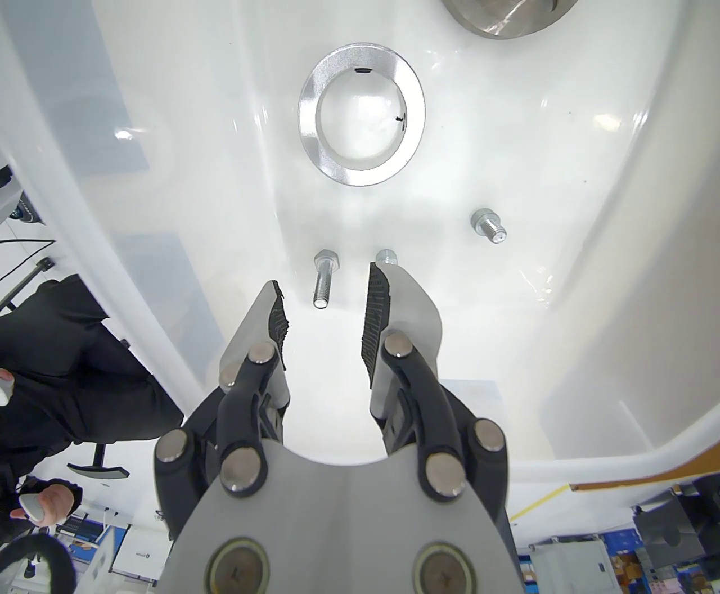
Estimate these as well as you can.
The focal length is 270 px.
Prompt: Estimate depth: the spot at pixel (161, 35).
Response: 0.101 metres.

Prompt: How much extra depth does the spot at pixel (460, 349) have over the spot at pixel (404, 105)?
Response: 0.098 metres.

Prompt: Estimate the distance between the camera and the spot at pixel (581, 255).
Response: 0.143 metres.

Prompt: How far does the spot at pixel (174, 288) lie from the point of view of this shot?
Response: 0.187 metres.

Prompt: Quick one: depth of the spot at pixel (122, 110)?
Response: 0.119 metres.

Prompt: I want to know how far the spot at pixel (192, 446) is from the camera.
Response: 0.066 metres.

